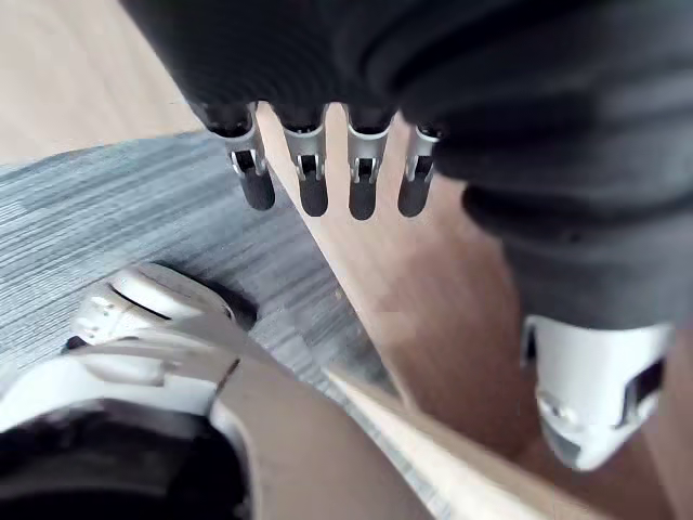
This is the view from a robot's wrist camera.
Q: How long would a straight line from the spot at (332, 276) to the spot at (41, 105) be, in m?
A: 0.459 metres
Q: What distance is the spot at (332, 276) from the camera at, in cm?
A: 64.1 centimetres
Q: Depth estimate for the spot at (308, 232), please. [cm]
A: 62.9 centimetres
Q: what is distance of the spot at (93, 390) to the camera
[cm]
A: 14.2 centimetres
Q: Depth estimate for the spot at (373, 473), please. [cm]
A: 11.8 centimetres
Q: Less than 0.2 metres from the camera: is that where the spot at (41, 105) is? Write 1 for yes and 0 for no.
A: 0
